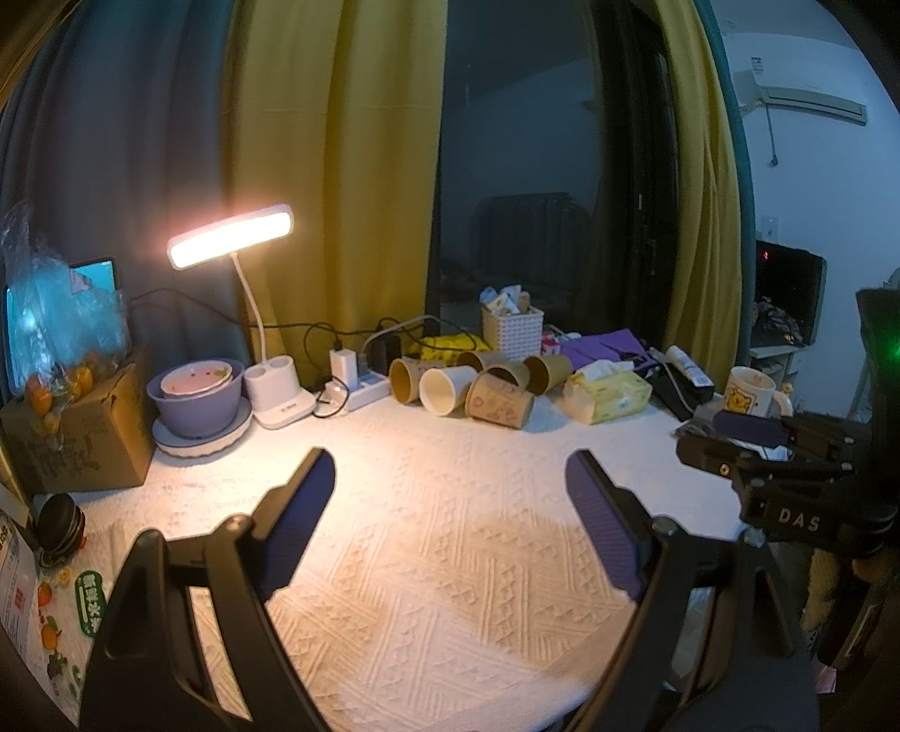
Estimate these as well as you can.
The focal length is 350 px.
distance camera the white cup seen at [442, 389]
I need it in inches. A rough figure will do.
approx. 20 in

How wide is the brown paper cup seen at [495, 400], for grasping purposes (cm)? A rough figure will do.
approx. 6 cm

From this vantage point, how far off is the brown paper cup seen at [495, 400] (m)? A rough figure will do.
approx. 0.48 m

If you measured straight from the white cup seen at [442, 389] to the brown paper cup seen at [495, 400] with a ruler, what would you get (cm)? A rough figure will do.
approx. 9 cm

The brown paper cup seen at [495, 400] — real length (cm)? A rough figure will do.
approx. 9 cm

